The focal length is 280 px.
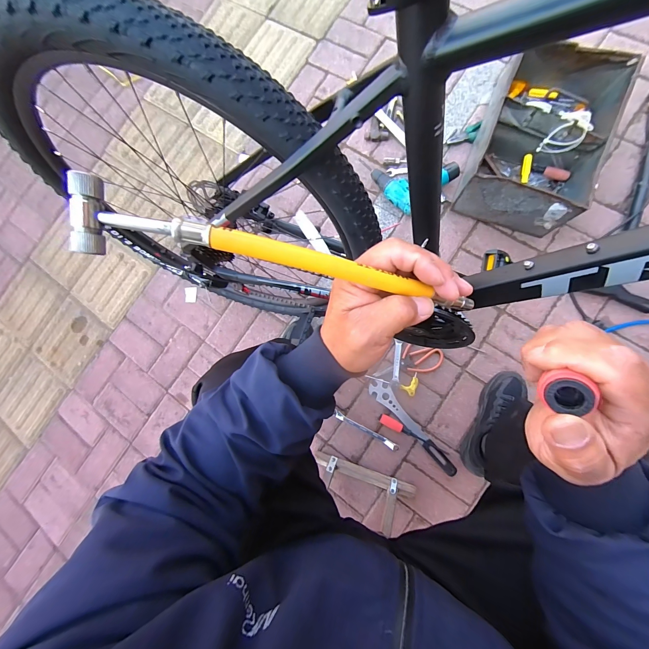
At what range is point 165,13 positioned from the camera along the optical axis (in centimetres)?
23.3

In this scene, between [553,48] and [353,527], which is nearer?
[353,527]

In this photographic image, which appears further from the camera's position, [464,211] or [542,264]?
[464,211]

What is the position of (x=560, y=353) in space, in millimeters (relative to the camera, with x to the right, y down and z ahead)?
(141, 17, 166)

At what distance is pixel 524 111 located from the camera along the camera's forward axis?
68.3 cm

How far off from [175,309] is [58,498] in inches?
28.25

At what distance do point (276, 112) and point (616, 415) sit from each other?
355 mm

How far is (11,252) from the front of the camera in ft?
3.26

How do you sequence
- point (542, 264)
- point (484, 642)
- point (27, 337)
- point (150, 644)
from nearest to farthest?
point (150, 644), point (484, 642), point (542, 264), point (27, 337)

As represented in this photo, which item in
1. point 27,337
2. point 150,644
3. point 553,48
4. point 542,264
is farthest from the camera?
point 27,337

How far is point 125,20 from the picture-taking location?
230 mm

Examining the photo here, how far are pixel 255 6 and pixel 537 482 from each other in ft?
4.89

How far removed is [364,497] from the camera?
0.78 metres

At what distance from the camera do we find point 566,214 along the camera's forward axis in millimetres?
664

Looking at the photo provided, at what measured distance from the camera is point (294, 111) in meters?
0.28

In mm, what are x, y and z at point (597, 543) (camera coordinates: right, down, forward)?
(198, 159, 202)

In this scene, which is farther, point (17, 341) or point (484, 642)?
point (17, 341)

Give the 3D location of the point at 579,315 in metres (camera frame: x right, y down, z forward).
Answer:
(0.684, -0.025, 0.746)

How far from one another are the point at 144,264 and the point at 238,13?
0.91m

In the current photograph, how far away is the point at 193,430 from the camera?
271 millimetres

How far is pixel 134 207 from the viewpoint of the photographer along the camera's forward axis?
3.007 ft

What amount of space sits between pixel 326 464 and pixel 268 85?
804mm

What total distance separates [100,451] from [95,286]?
0.55 m
